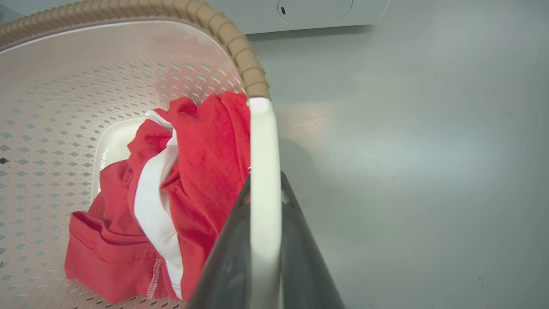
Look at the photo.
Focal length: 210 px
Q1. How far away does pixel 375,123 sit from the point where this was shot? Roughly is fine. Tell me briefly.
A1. Depth: 8in.

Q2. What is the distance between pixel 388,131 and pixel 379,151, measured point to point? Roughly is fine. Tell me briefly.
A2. Around 1in.

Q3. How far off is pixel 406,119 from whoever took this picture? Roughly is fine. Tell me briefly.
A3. I'd estimate 8in.

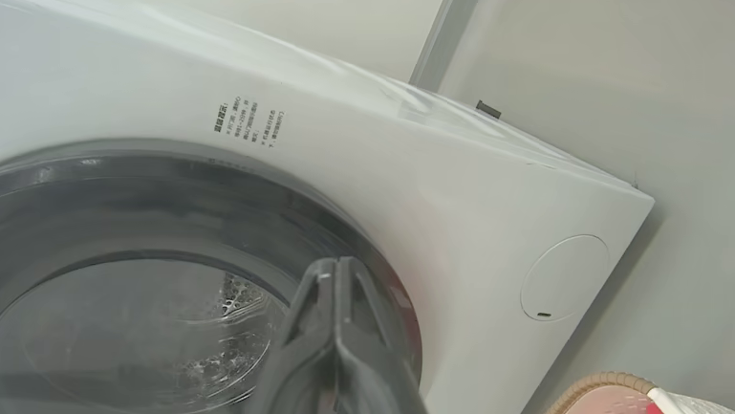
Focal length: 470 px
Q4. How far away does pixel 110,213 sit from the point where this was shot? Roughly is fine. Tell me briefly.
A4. Depth: 14in.

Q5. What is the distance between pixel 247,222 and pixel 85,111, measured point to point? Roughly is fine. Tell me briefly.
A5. Around 6in.

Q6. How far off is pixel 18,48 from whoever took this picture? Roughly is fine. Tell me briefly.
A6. I'd estimate 13in.

